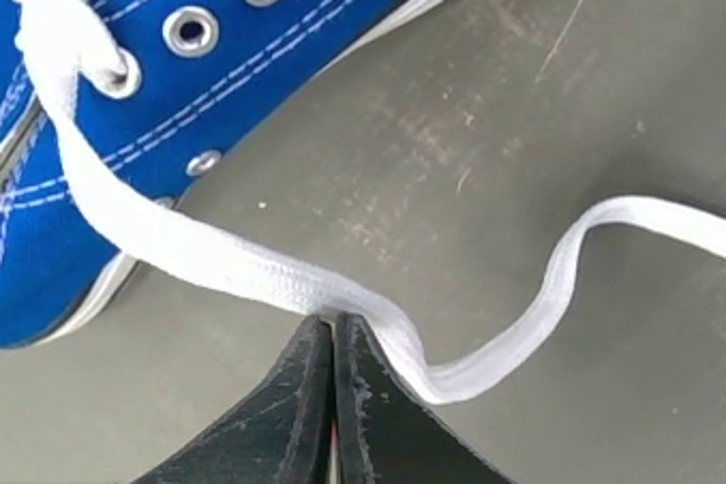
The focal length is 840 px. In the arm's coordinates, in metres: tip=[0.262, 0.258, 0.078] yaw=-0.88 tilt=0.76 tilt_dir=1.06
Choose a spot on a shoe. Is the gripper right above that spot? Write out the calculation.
Shoe: at (206, 18)
Going straight down, the gripper lands at: (424, 255)
Error right in the picture ≈ -0.024 m
Error up in the picture ≈ 0.055 m
Picture right, in the arm's axes = (cos(yaw), sin(yaw)) = (cos(-0.88), sin(-0.88)) = (0.637, -0.771)
Picture up, in the arm's axes = (-sin(yaw), cos(yaw)) = (0.771, 0.637)
Move = error right · picture right + error up · picture up = -0.024 · (0.637, -0.771) + 0.055 · (0.771, 0.637) = (0.027, 0.054) m
Target = tip + move = (0.262, 0.258) + (0.027, 0.054) = (0.289, 0.312) m
Length of the move = √(0.027² + 0.054²) = 0.060 m
Lined up (within 0.02 m)? 0.060 ≥ 0.02, so no
